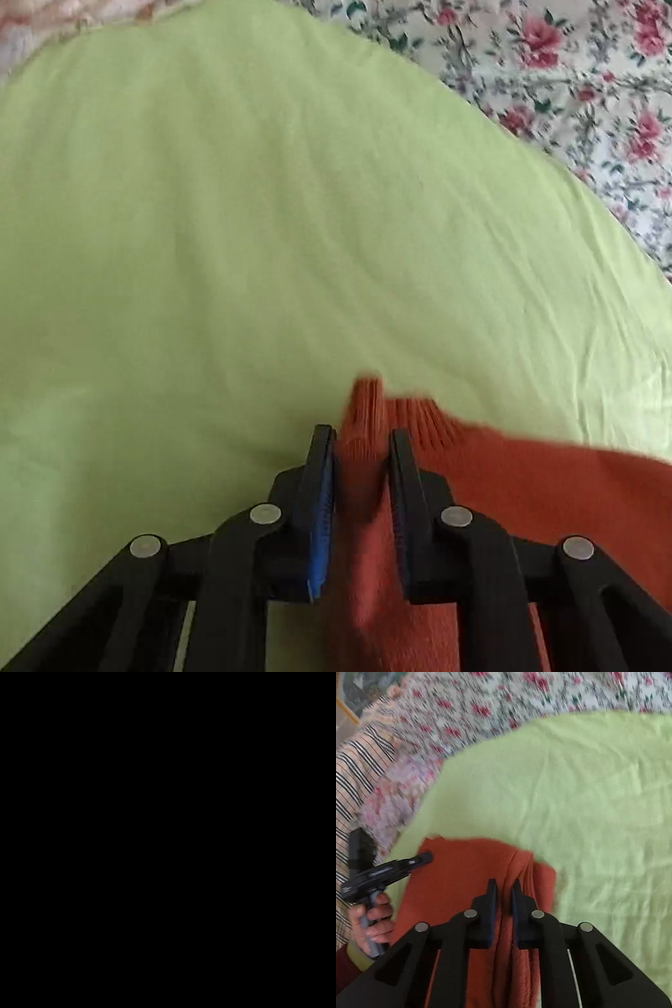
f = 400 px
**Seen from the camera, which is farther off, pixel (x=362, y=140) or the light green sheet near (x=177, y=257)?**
pixel (x=362, y=140)

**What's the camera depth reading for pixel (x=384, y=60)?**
278 millimeters

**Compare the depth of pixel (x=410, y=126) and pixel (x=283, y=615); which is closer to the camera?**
pixel (x=283, y=615)

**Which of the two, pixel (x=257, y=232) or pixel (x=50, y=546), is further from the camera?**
pixel (x=257, y=232)

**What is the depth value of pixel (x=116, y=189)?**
163 millimeters

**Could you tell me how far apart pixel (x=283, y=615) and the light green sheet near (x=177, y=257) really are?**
151 millimeters

